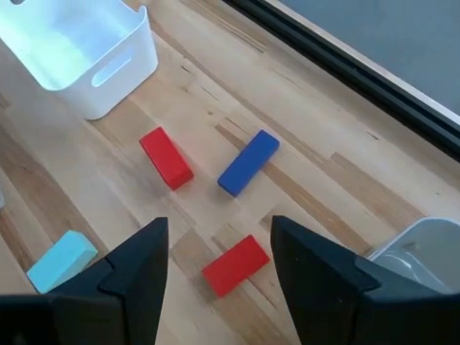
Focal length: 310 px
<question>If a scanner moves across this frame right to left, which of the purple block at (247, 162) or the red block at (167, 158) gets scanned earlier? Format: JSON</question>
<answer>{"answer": "the purple block"}</answer>
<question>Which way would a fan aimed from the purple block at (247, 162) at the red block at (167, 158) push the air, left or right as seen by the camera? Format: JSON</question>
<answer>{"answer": "left"}</answer>
